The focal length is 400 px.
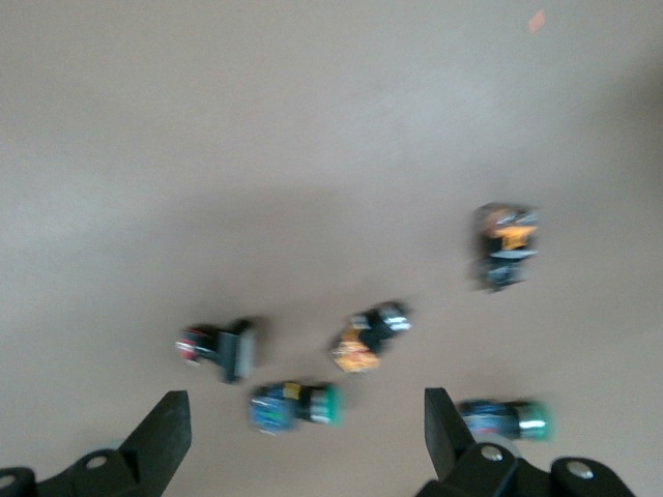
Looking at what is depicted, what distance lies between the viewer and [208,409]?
39.7 cm

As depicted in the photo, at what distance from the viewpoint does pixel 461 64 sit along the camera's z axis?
1.114 feet

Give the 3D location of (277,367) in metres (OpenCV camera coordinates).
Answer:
(-0.055, 0.114, 0.390)

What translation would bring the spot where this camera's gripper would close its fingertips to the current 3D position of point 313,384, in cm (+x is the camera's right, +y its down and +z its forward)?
(-1.0, 7.3, 23.0)

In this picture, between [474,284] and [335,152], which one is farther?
[474,284]

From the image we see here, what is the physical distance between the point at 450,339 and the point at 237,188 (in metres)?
0.245

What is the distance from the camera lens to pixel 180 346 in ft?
1.205

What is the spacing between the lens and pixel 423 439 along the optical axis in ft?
1.345

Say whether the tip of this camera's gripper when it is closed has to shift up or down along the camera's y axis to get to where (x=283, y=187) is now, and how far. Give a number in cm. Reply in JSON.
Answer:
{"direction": "up", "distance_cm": 11.5}

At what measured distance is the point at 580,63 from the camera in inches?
13.44

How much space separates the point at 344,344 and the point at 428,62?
0.839 ft

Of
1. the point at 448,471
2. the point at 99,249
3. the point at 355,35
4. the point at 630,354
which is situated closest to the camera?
the point at 448,471

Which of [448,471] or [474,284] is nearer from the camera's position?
[448,471]

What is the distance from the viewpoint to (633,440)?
0.417m

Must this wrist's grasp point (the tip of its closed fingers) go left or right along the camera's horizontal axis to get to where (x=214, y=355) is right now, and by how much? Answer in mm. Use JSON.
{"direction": "left", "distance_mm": 97}

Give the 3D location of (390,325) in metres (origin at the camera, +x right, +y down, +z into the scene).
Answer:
(0.050, 0.068, 0.362)

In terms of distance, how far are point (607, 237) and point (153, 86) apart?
430 millimetres

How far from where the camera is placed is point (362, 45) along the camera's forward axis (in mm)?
335

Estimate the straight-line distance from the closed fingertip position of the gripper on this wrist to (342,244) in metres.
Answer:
0.215

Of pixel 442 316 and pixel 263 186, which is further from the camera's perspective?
pixel 442 316

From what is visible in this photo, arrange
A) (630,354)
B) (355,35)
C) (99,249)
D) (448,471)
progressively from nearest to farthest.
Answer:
(448,471), (355,35), (99,249), (630,354)

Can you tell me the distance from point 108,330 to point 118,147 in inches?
6.75

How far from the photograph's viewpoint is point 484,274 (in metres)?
0.368

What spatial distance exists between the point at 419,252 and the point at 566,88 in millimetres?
190

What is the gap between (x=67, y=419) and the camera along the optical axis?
1.298 feet

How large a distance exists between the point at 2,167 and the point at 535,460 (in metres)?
0.586

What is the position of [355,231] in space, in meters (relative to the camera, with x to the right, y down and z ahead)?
(0.020, -0.017, 0.365)
